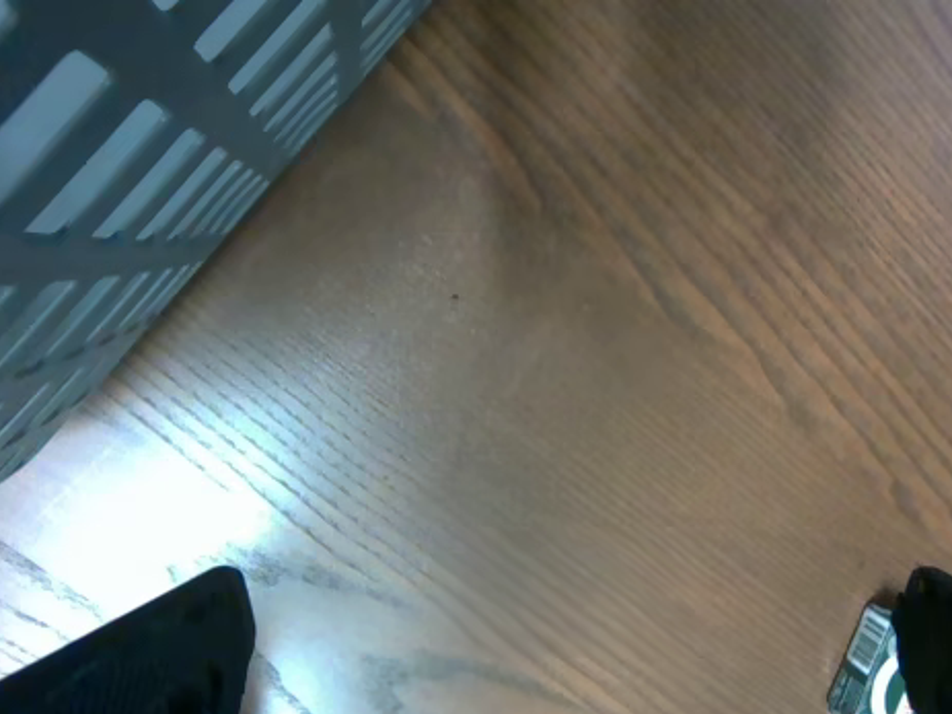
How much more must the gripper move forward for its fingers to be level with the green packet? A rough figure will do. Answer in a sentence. The forward offset of the green packet from the gripper's fingertips along the gripper's pointing direction is 172 millimeters.
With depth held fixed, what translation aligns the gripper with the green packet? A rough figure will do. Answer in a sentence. The end effector points straight at the green packet after shifting 161 millimeters right and 241 millimeters down.
